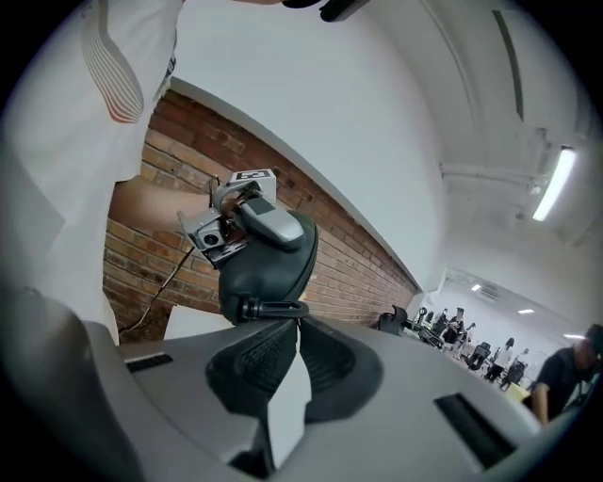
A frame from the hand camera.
(1) If I'm looking through this camera, how far away is the surface at (392,146), in centimetres? Tell me briefly.
Solution: Approximately 64.3 cm.
(2) For this image, determine the depth of the surface at (433,242). Give it in centimetres. Tell me briefly.
Solution: Roughly 156.7 cm.
(3) Depth to the surface at (424,292), please. Give it in centimetres. Tell me briefly.
Solution: I'd say 208.7 cm.
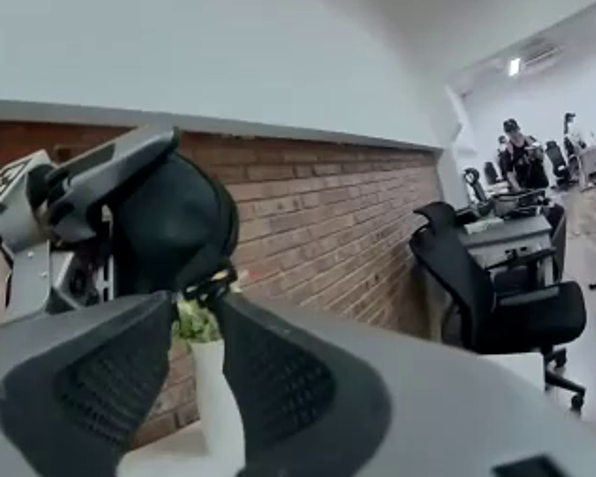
(4) If I'm looking through this camera, how far away is the surface at (189,91), in centimetres? Tell me briefly.
Solution: Approximately 54.0 cm.
(5) For this image, determine the depth of the surface at (238,204). Give it in centimetres. Tell me briefly.
Solution: Roughly 80.9 cm.
(6) Depth to the surface at (40,63), please. Give it in centimetres. Tell me briefly.
Solution: I'd say 28.6 cm.
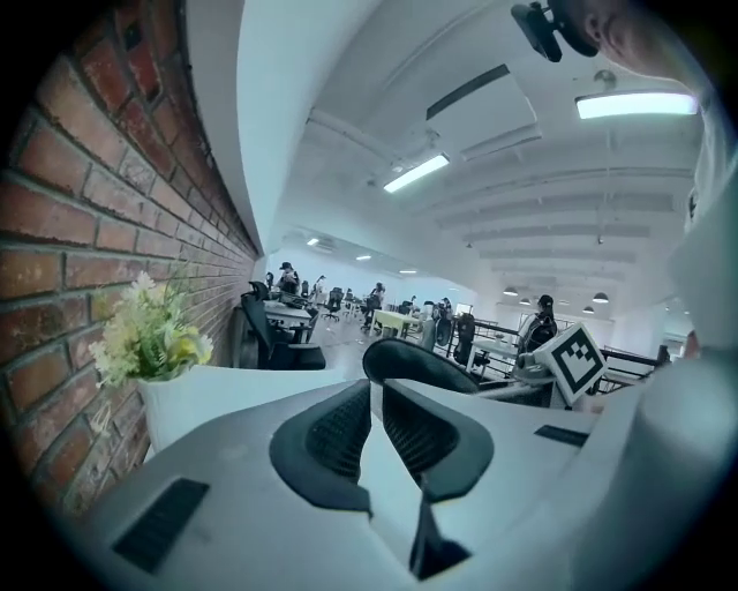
(7) If I'm looking through this camera, how far away is the surface at (345,285), in centimetres? Tell me briefly.
Solution: Approximately 483.6 cm.
(8) For this image, determine the depth of the surface at (352,267). Give it in centimetres. Tell me briefly.
Solution: Roughly 483.0 cm.
(9) Depth to the surface at (330,401), please. Give it in centimetres. Tell me briefly.
Solution: I'd say 7.6 cm.
